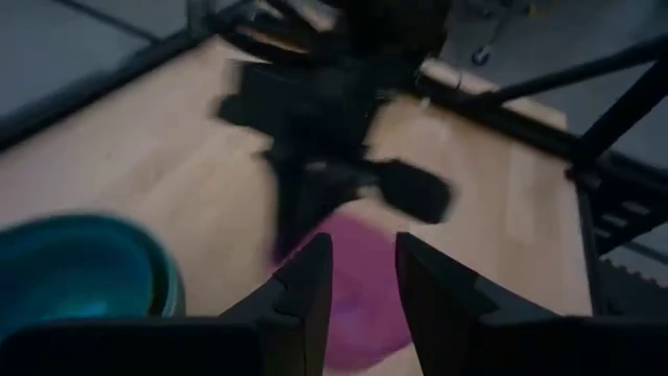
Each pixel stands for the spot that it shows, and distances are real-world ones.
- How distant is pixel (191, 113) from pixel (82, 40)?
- 192.5 centimeters.
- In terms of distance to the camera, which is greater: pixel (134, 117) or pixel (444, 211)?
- Pixel (134, 117).
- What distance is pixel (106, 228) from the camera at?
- 27.6 centimeters.
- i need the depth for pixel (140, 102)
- 50.1 centimeters.
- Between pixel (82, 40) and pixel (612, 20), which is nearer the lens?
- Pixel (82, 40).
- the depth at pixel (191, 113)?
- 50.9 centimeters.
